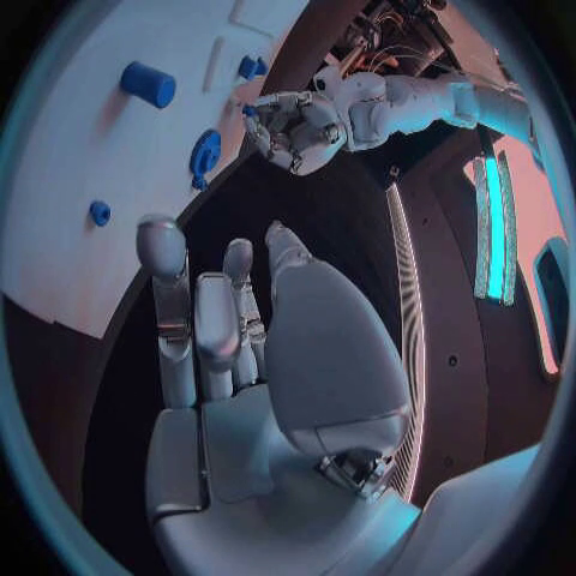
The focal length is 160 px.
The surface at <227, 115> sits nineteen centimetres from the camera.
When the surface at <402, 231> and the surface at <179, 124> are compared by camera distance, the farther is the surface at <402, 231>.
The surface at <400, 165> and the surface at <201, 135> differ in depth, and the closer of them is the surface at <201, 135>.
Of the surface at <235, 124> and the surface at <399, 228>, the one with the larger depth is the surface at <399, 228>.
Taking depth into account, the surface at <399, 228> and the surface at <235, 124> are two hundred sixty-five centimetres apart.
